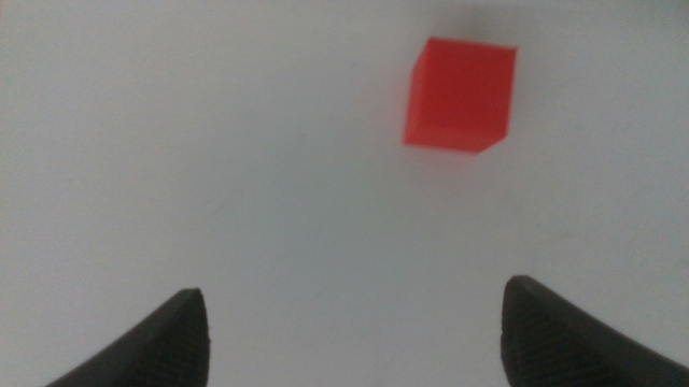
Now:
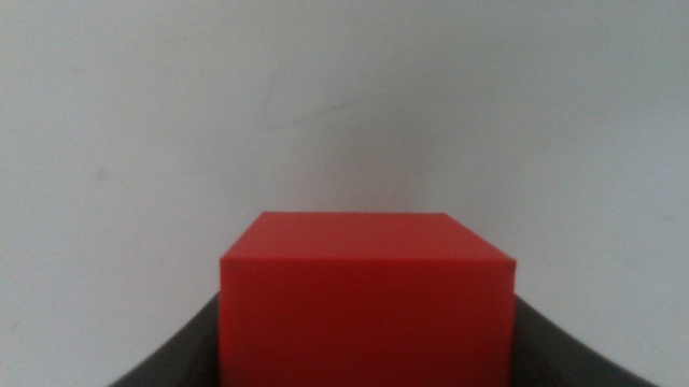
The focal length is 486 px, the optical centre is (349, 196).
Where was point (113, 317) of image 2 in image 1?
[347, 140]
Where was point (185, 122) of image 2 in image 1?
[390, 47]
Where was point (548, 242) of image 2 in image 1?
[574, 119]
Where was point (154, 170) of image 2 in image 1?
[373, 69]
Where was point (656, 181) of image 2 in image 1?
[631, 90]
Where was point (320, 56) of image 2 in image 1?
[457, 20]
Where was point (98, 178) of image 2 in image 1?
[347, 72]
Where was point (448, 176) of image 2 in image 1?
[520, 81]
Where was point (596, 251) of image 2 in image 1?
[601, 125]
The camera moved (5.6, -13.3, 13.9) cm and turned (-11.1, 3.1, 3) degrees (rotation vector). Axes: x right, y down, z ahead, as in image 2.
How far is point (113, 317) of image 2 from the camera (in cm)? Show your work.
In image 1: (347, 140)
Lens distortion: small
Corrected for the turn = (347, 140) rotated by (11.1, -3.1, -3) degrees = (314, 42)
Parallax in y = 42 - 317 = -275 px
Pixels from centre = 42 - 196 = -154 px
Depth = (focal length · move down - pixels from centre · move ahead) / parallax = (486 · (-13.3) - (-154) · 13.9) / (-275) = (-6463.8 - (-2140.6)) / (-275) = -4323.2 / (-275) = 15.7 cm
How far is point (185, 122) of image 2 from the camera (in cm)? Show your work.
In image 1: (390, 47)
Lens distortion: small
Corrected for the turn = (390, 47) rotated by (11.1, -3.1, -3) degrees = (355, -65)
Parallax in y = -65 - 122 = -187 px
Pixels from centre = -65 - 196 = -261 px
Depth = (focal length · move down - pixels from centre · move ahead) / parallax = (486 · (-13.3) - (-261) · 13.9) / (-187) = (-6463.8 - (-3627.9)) / (-187) = -2835.9 / (-187) = 15.2 cm
